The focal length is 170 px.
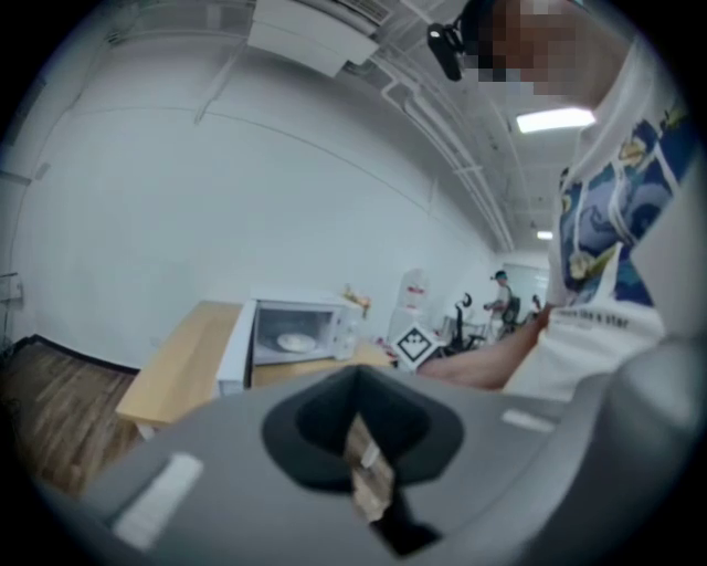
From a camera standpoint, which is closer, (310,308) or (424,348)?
(424,348)

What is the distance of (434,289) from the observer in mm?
2377

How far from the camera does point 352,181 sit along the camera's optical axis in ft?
4.592

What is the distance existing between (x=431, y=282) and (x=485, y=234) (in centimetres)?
282.7

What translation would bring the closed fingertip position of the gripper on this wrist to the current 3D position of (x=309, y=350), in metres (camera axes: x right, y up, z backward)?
(-0.186, -0.215, -0.514)

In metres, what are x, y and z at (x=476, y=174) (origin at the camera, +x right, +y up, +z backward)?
(1.629, 1.466, -1.698)

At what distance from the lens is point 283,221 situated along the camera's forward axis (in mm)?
1139

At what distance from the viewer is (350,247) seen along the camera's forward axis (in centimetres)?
148.3

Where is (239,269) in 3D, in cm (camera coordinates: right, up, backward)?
(-80.3, 10.0, -102.3)

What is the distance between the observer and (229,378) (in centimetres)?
14.5

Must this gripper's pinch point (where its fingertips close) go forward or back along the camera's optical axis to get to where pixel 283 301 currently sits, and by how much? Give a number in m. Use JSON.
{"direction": "forward", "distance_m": 0.405}

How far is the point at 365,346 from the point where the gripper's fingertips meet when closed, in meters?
0.828

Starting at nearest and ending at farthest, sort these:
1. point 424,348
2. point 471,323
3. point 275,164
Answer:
point 424,348
point 275,164
point 471,323

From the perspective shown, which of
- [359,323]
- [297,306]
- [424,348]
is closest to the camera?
[424,348]

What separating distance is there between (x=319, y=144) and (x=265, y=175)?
22.11 inches

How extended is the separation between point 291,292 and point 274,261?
2.039ft

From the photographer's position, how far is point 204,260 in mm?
886

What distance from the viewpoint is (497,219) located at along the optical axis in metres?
2.622

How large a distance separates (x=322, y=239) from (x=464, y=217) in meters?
2.885

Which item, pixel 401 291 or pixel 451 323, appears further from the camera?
pixel 451 323

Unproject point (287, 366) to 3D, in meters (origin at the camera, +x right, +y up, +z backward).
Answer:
(-0.248, -0.307, -0.555)

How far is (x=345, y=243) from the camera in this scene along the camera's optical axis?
1447 mm

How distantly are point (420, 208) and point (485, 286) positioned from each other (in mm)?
3606

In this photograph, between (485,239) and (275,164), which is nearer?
(275,164)

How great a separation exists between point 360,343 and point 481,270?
411.6 centimetres

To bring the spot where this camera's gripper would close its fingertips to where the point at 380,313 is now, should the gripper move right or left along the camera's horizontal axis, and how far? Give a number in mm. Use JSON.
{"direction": "right", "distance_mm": 277}

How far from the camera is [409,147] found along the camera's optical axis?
1.739m
